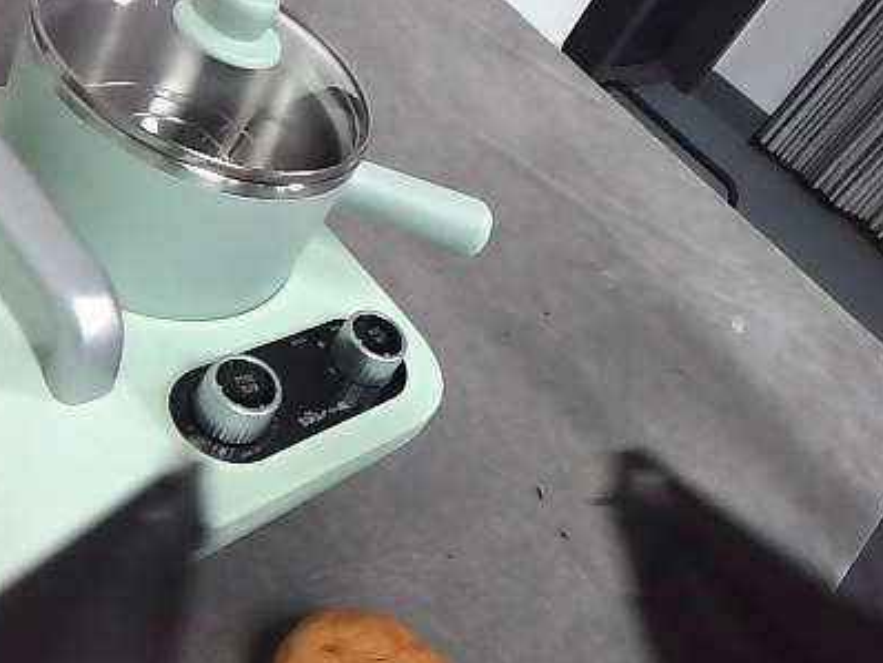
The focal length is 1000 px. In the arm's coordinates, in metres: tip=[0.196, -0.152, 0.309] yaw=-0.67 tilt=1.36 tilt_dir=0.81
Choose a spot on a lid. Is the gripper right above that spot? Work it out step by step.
Lid: pixel (185, 58)
Where the gripper would land: below the image
Error right in the image ≈ -0.057 m
Error up in the image ≈ 0.317 m
Image right, in the arm's axes = (cos(yaw), sin(yaw)) = (cos(-0.67), sin(-0.67)) = (0.784, -0.621)
Image up, in the arm's axes = (-sin(yaw), cos(yaw)) = (0.621, 0.784)
Move = error right × image right + error up × image up = -0.057 × (0.784, -0.621) + 0.317 × (0.621, 0.784) = (0.152, 0.284) m
Target = tip + move = (0.196, -0.152) + (0.152, 0.284) = (0.348, 0.132) m
Distance to move = √(0.152² + 0.284²) = 0.322 m
Lined up (within 0.02 m)? 0.322 ≥ 0.02, so no
